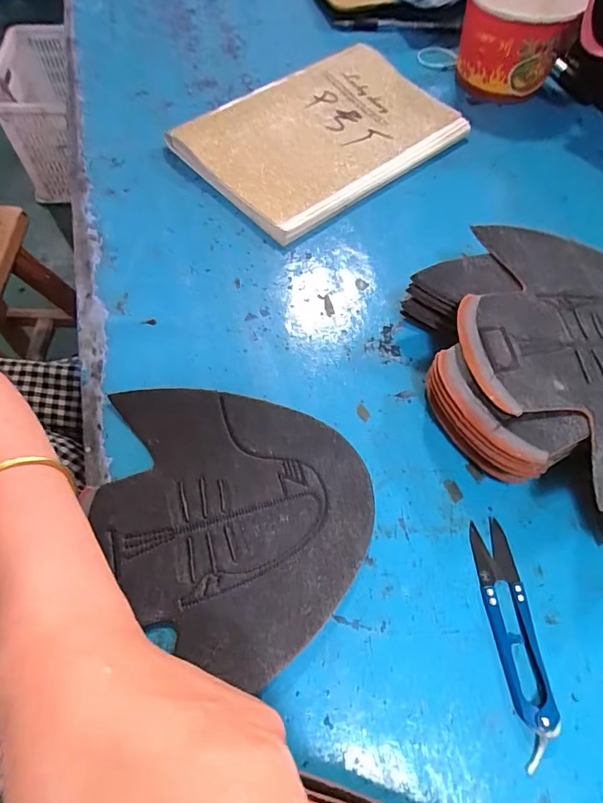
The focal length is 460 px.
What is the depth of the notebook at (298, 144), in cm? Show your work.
Edge pixels: (165, 140), (468, 123)
True size ≈ 29.0 cm
Size in the image = √((468 − 165)² + (140 − 123)²) = 303 px
Distance from the camera = focal length × true size ÷ size in the image = 460 × 29.0 ÷ 303 = 44.0 cm
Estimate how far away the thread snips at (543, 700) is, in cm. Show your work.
Edge pixels: (472, 521), (535, 767)
True size ≈ 13.9 cm
Size in the image = √((535 − 472)² + (767 − 521)²) = 254 px
Distance from the camera = focal length × true size ÷ size in the image = 460 × 13.9 ÷ 254 = 25.2 cm
